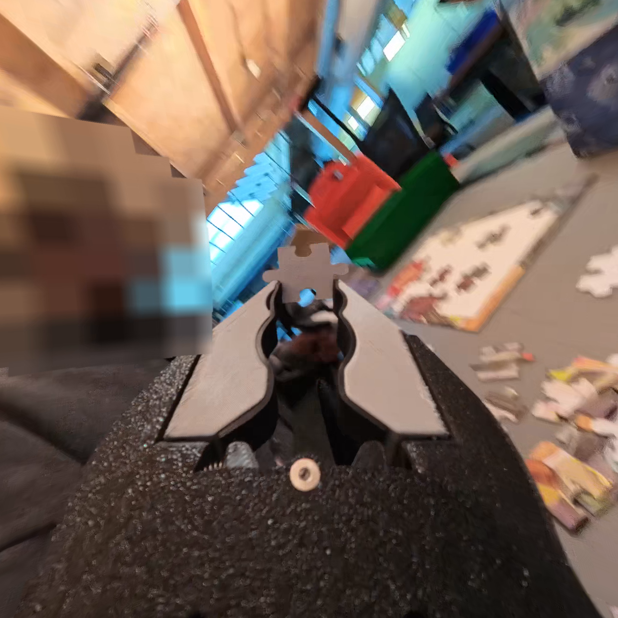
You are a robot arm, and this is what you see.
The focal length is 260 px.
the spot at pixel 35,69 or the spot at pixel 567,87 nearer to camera spot at pixel 567,87
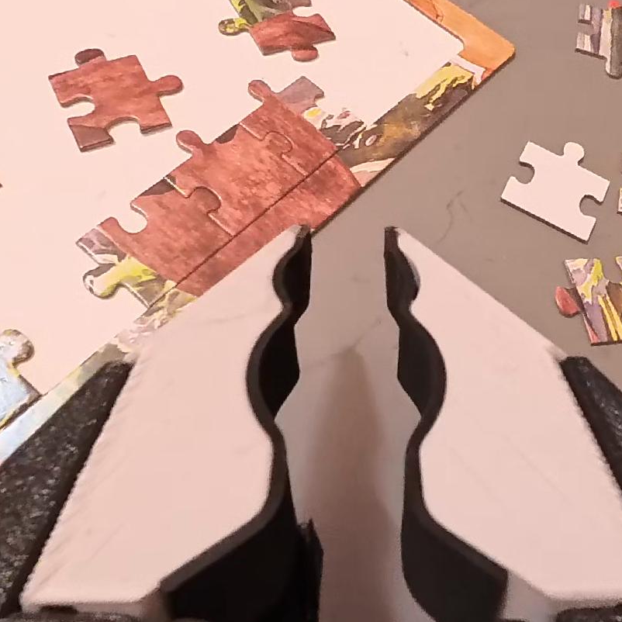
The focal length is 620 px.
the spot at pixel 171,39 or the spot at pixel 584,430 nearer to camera spot at pixel 584,430
